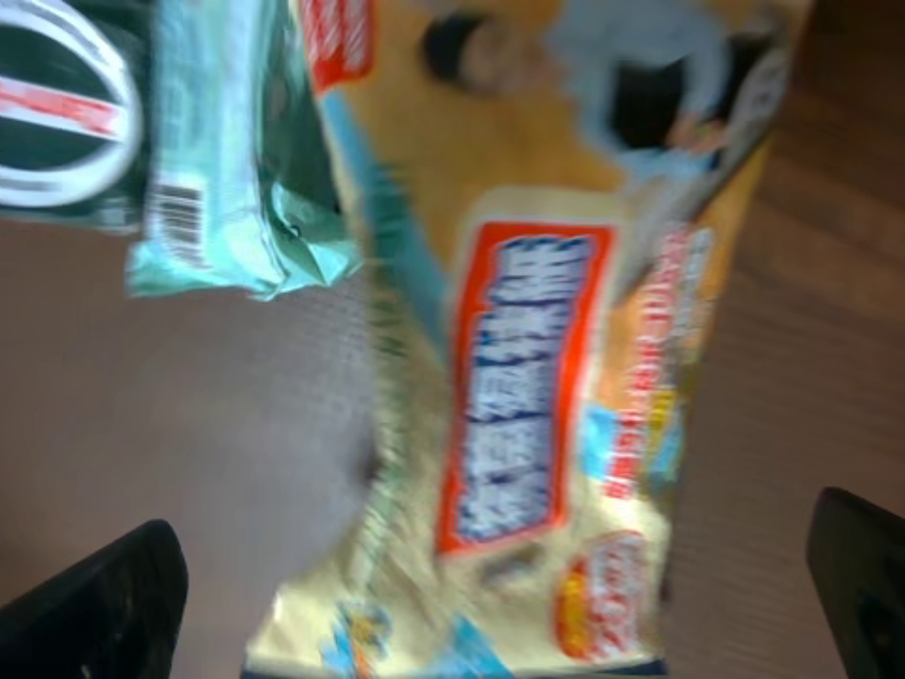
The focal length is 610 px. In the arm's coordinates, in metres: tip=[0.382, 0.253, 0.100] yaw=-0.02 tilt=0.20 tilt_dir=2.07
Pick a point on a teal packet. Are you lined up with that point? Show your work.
Teal packet: at (244, 219)
Going straight down, the gripper lands at: (514, 358)
Offset right in the image ≈ -0.066 m
Offset up in the image ≈ 0.048 m
Image right, in the arm's axes = (cos(yaw), sin(yaw)) = (cos(-0.02), sin(-0.02)) = (1.000, -0.020)
Image up, in the arm's axes = (-sin(yaw), cos(yaw)) = (0.020, 1.000)
Move = offset right × image right + offset up × image up = -0.066 × (1.000, -0.020) + 0.048 × (0.020, 1.000) = (-0.065, 0.049) m
Goal = tip + move = (0.382, 0.253) + (-0.065, 0.049) = (0.317, 0.302) m
Distance to move = √((-0.065)² + 0.049²) = 0.081 m
Lined up (within 0.02 m)? 0.081 ≥ 0.02, so no
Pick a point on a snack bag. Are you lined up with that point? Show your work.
Snack bag: at (14, 76)
Going straight down, the gripper lands at: (514, 358)
Offset right in the image ≈ -0.126 m
Offset up in the image ≈ 0.083 m
Image right, in the arm's axes = (cos(yaw), sin(yaw)) = (cos(-0.02), sin(-0.02)) = (1.000, -0.020)
Image up, in the arm's axes = (-sin(yaw), cos(yaw)) = (0.020, 1.000)
Move = offset right × image right + offset up × image up = -0.126 × (1.000, -0.020) + 0.083 × (0.020, 1.000) = (-0.124, 0.086) m
Goal = tip + move = (0.382, 0.253) + (-0.124, 0.086) = (0.258, 0.339) m
Distance to move = √((-0.124)² + 0.086²) = 0.151 m
Lined up (within 0.02 m)? 0.151 ≥ 0.02, so no
